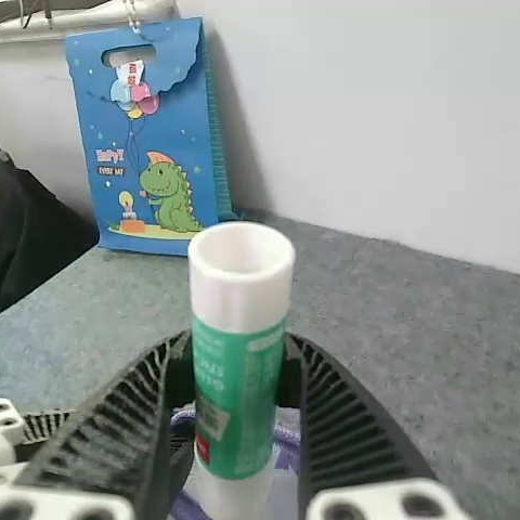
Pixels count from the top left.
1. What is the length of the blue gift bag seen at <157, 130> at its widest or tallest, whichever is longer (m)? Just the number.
0.268
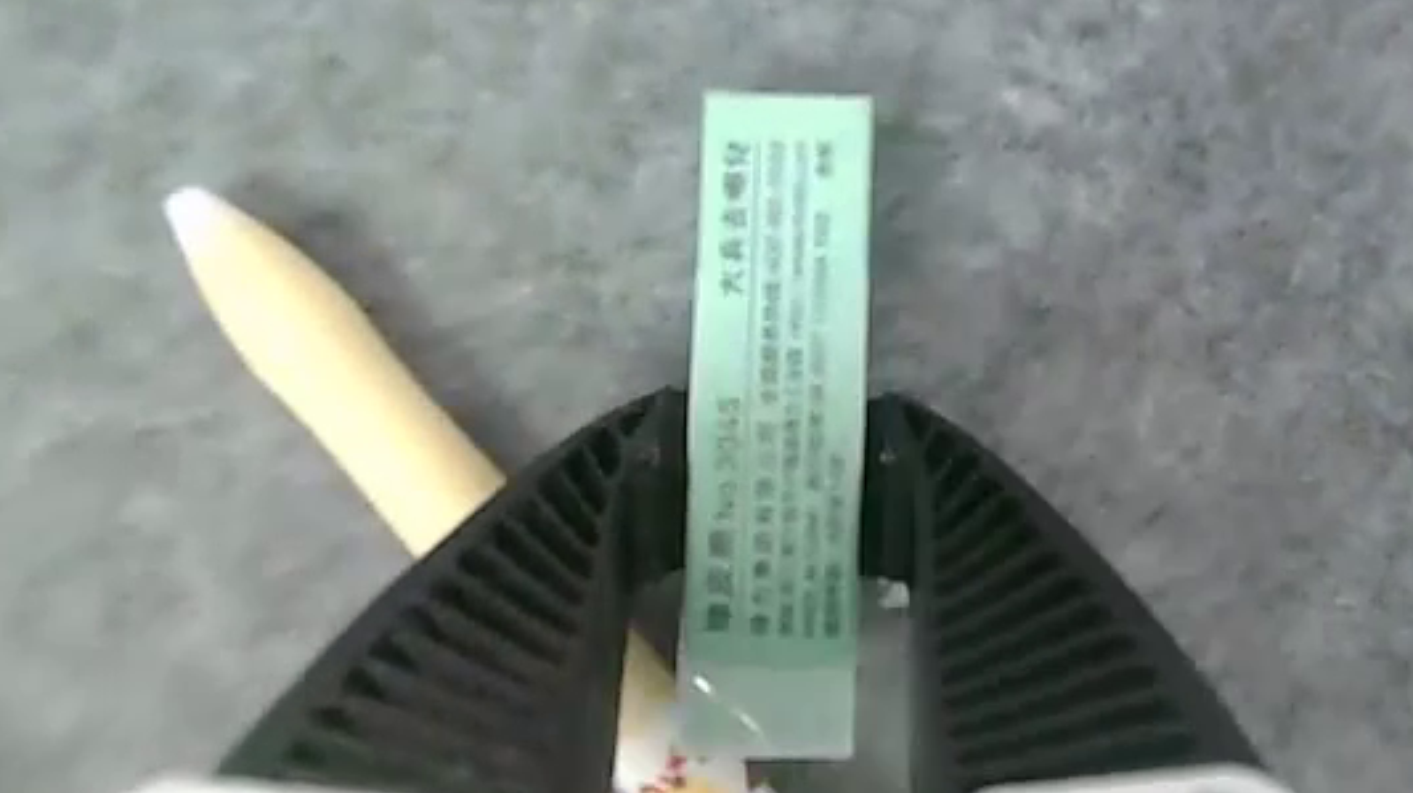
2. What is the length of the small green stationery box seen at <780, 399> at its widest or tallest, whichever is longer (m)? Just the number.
0.063
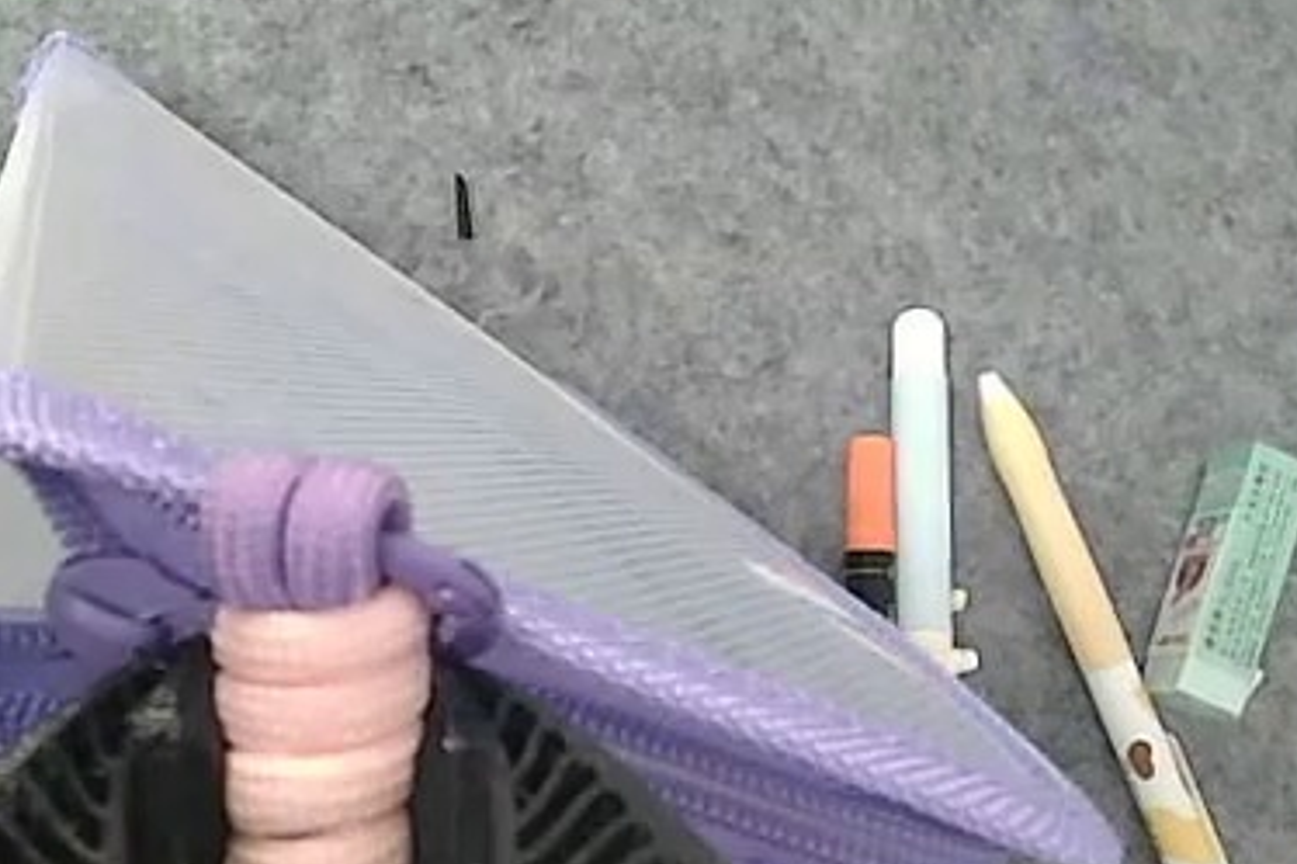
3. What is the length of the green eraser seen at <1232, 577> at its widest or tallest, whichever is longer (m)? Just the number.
0.060
